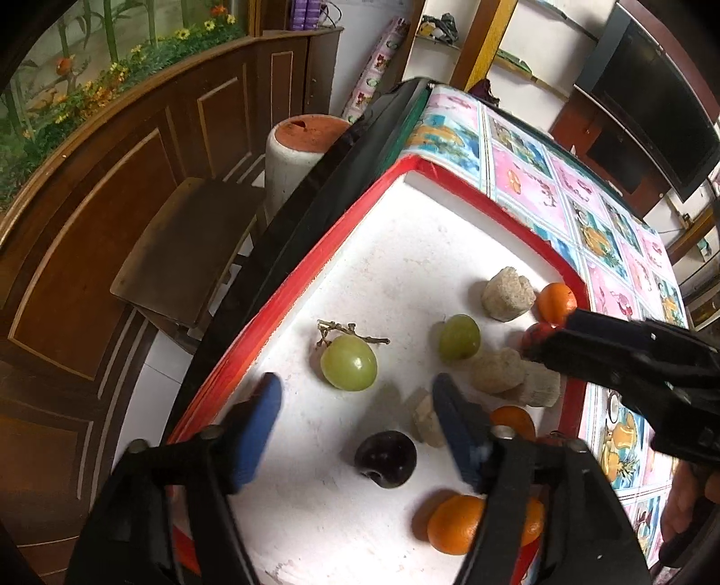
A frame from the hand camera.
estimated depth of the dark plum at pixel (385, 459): 4.2 in
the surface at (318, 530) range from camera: 4.0 in
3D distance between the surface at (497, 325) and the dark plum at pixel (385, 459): 4.9 in
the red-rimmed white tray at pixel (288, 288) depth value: 5.0 in
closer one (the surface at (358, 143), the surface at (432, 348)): The surface at (432, 348)
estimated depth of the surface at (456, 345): 5.9 in
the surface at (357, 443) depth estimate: 5.0 in
